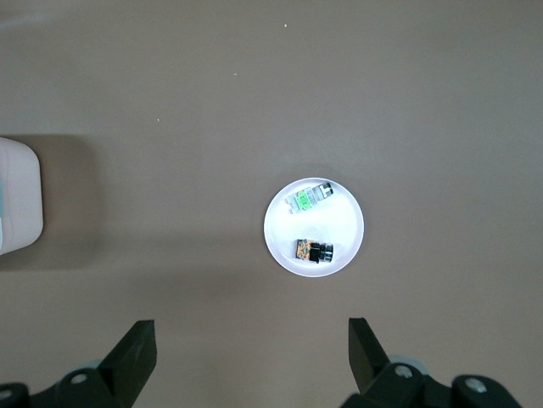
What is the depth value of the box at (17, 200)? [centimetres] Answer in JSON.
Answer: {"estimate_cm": 54}
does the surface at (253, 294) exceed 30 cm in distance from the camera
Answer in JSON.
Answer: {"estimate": true}
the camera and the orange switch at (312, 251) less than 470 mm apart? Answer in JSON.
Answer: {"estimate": false}
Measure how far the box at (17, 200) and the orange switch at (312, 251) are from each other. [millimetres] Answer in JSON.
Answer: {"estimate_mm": 509}
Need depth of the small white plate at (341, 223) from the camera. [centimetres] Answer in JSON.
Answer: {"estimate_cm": 62}
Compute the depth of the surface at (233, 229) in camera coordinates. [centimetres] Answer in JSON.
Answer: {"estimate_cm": 63}
